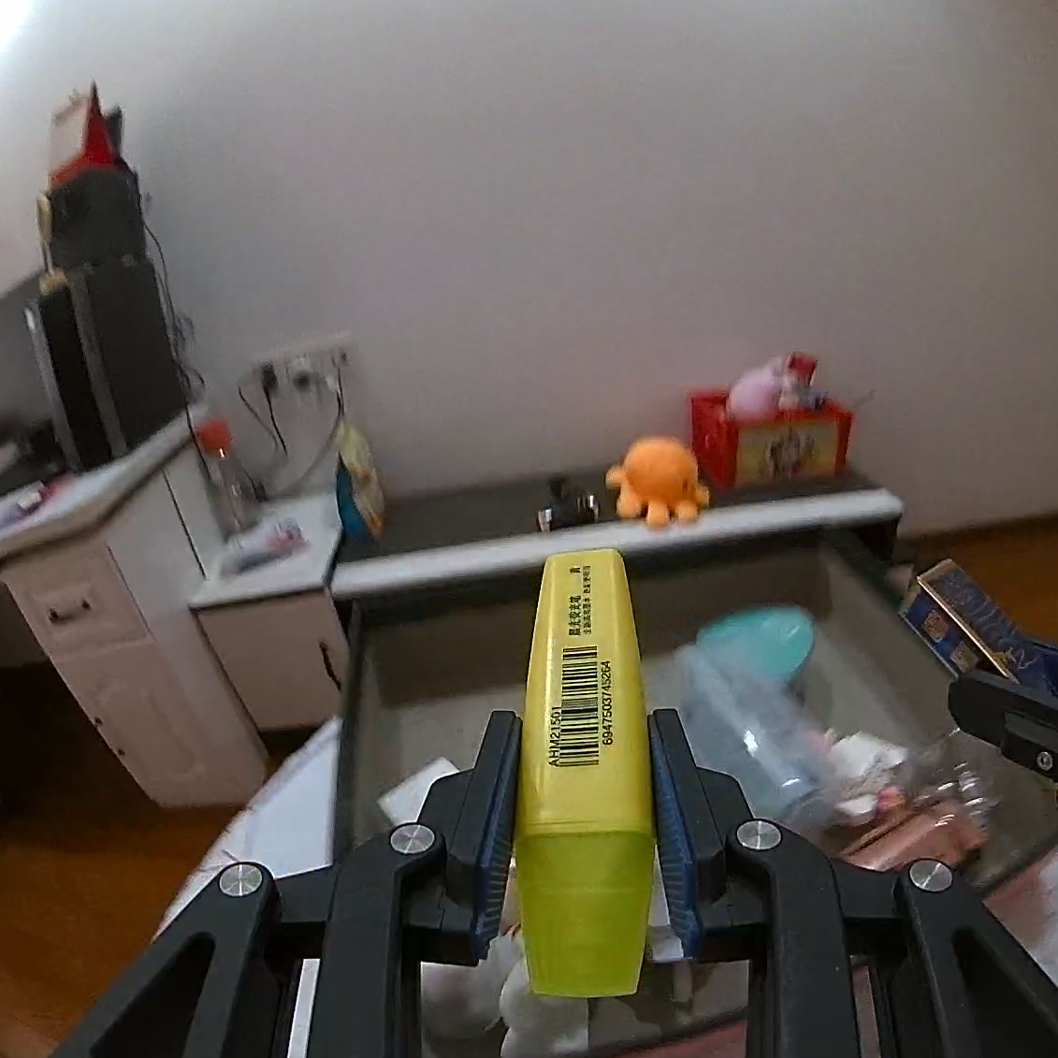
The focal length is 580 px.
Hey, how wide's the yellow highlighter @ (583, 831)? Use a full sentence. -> Side to side, the width of the yellow highlighter @ (583, 831) is about 0.024 m.
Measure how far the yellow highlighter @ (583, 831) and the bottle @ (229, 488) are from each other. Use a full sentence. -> The vector from the yellow highlighter @ (583, 831) to the bottle @ (229, 488) has a length of 1.242 m.
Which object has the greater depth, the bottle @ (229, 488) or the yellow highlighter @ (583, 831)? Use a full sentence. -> Comparing the yellow highlighter @ (583, 831) and the bottle @ (229, 488), the more distant object is the bottle.
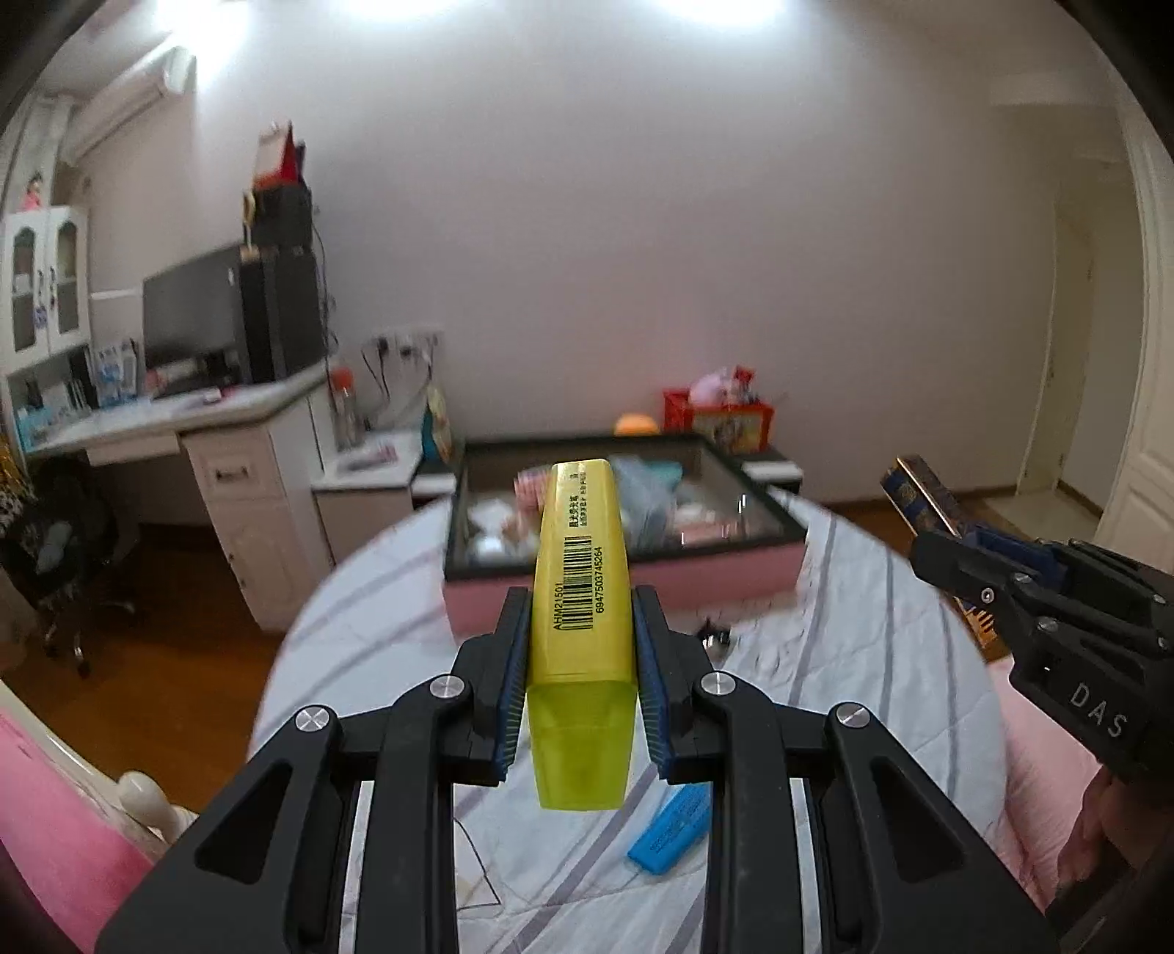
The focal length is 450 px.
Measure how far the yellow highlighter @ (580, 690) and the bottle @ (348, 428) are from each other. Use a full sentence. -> The vector from the yellow highlighter @ (580, 690) to the bottle @ (348, 428) has a length of 1.428 m.
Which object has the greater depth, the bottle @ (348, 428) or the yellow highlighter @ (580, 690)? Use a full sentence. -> Comparing the yellow highlighter @ (580, 690) and the bottle @ (348, 428), the more distant object is the bottle.
